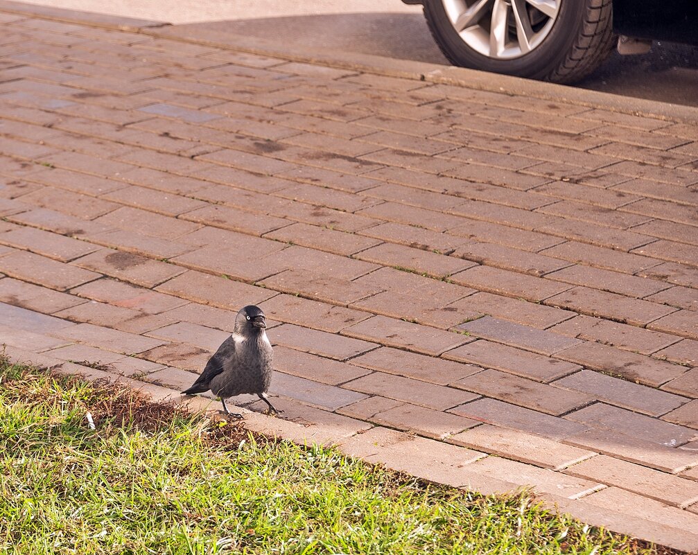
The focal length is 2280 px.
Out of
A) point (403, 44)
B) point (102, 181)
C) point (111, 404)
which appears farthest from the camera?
point (403, 44)

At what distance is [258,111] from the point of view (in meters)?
15.2

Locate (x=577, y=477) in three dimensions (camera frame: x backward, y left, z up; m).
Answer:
(-7.00, -0.70, -0.61)

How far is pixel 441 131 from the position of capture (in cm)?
1434

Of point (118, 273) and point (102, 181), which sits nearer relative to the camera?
point (118, 273)

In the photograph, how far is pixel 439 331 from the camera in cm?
935

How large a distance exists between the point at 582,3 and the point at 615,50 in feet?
10.3

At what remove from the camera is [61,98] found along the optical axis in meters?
15.9

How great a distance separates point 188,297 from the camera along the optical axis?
400 inches

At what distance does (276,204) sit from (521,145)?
2.19m

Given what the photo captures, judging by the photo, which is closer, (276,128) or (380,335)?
(380,335)

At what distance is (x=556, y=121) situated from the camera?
47.7 feet

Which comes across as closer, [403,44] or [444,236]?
[444,236]

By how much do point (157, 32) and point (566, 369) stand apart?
441 inches

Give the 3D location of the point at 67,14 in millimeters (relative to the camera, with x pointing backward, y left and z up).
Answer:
(-20797, 2572, 2401)

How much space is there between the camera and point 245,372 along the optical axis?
7.73 metres

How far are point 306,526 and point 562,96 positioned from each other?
9.18 metres

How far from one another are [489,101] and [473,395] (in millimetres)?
7377

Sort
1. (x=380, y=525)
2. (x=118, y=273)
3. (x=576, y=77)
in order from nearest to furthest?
(x=380, y=525) → (x=118, y=273) → (x=576, y=77)

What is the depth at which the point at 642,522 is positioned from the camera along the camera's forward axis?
251 inches

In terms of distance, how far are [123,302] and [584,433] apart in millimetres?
3087

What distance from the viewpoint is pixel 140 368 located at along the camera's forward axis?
8.68m

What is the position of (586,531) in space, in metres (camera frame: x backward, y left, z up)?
(-6.24, -0.65, -0.70)
